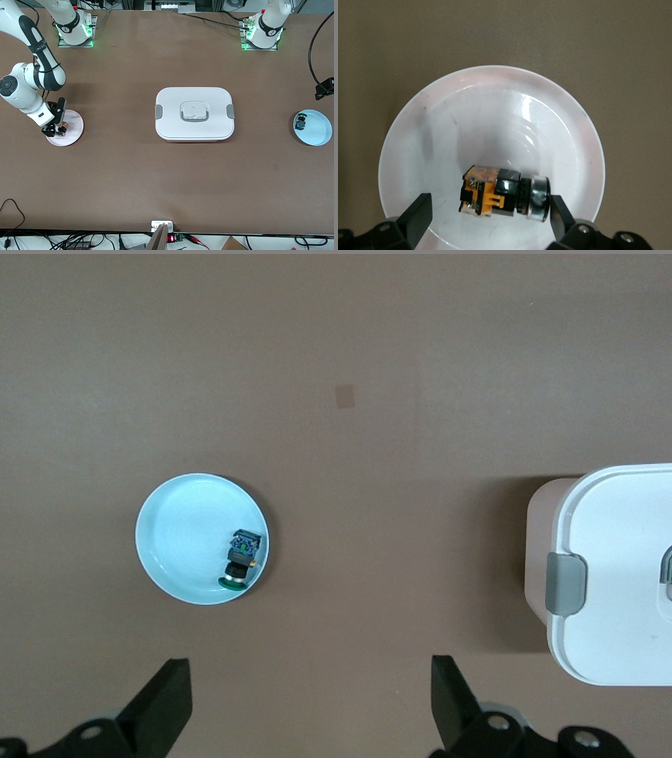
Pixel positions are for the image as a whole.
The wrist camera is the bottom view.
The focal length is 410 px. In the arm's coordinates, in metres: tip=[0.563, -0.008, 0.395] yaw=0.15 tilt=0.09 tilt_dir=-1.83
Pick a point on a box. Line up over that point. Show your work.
Box: at (619, 570)
Where the gripper would land: (341, 507)
Error right in the image: about 0.286 m
Error up in the image: about -0.044 m
Image right, in the arm's axes = (cos(yaw), sin(yaw)) = (cos(0.15), sin(0.15)) = (0.989, 0.149)
Image up, in the arm's axes = (-sin(yaw), cos(yaw)) = (-0.149, 0.989)
Move = error right * image right + error up * image up = 0.286 * (0.989, 0.149) + (-0.044) * (-0.149, 0.989) = (0.289, -0.001) m
New position = tip + move = (0.563, -0.008) + (0.289, -0.001) = (0.852, -0.009) m
Distance to move = sqrt(0.289^2 + (-0.001)^2) = 0.289 m
Already lined up (within 0.02 m)? 0.289 >= 0.02, so no
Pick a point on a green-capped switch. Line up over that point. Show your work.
Green-capped switch: at (241, 561)
Where the gripper would land: (341, 507)
Error right in the image: about -0.135 m
Error up in the image: about -0.065 m
Image right, in the arm's axes = (cos(yaw), sin(yaw)) = (cos(0.15), sin(0.15)) = (0.989, 0.149)
Image up, in the arm's axes = (-sin(yaw), cos(yaw)) = (-0.149, 0.989)
Move = error right * image right + error up * image up = -0.135 * (0.989, 0.149) + (-0.065) * (-0.149, 0.989) = (-0.124, -0.084) m
New position = tip + move = (0.563, -0.008) + (-0.124, -0.084) = (0.439, -0.092) m
Distance to move = sqrt((-0.124)^2 + (-0.084)^2) = 0.150 m
Already lined up (within 0.02 m)? 0.150 >= 0.02, so no
